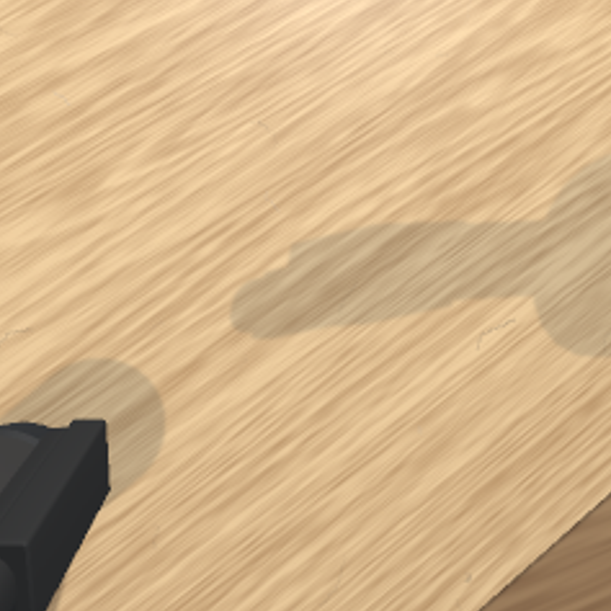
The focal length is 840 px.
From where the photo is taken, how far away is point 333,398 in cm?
22.4

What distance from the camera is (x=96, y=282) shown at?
0.718 feet

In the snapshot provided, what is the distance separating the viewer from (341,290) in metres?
0.227

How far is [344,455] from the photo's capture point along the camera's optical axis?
223 millimetres

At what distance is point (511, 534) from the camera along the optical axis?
0.746 ft

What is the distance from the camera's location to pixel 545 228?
23.5cm

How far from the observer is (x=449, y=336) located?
229 millimetres

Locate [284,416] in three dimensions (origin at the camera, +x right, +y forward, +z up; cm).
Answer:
(-0.5, 22.2, -2.8)

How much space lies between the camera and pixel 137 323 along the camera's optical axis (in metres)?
0.219

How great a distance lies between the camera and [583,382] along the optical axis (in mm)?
233
